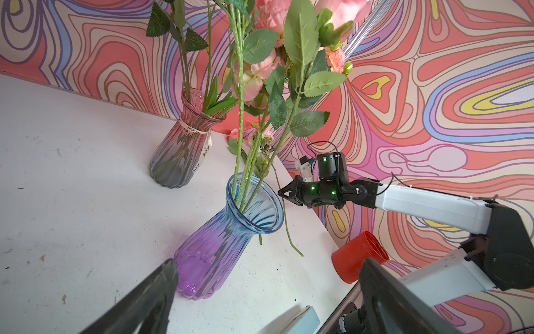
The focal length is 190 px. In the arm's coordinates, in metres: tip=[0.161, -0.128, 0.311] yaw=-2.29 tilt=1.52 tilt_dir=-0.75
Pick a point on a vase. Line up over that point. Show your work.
Vase: at (206, 256)
Where the gripper would land: below the image
Error right in the image: about 0.029 m
Error up in the image: about 0.132 m
Image right, in the arm's axes = (cos(yaw), sin(yaw)) = (cos(-2.29), sin(-2.29)) = (-0.659, -0.752)
Image up, in the arm's axes = (-sin(yaw), cos(yaw)) = (0.752, -0.659)
Move = error right * image right + error up * image up = 0.029 * (-0.659, -0.752) + 0.132 * (0.752, -0.659) = (0.080, -0.109) m
Goal = tip + move = (0.161, -0.128) + (0.080, -0.109) = (0.241, -0.237) m
Distance to move = sqrt(0.080^2 + (-0.109)^2) = 0.135 m
Lined up before moving (within 0.02 m)? 0.135 >= 0.02, so no
